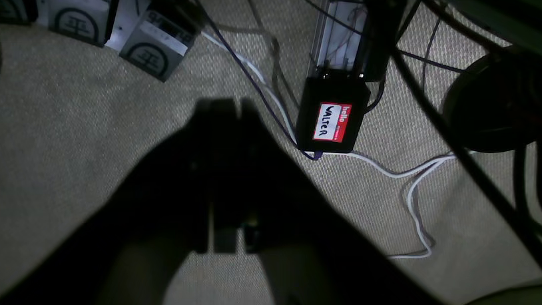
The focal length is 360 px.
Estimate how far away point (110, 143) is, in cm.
72.9
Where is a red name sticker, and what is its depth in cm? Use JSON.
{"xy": [332, 122], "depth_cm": 61.0}
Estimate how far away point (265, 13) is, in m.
0.588
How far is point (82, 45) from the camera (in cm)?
62.5
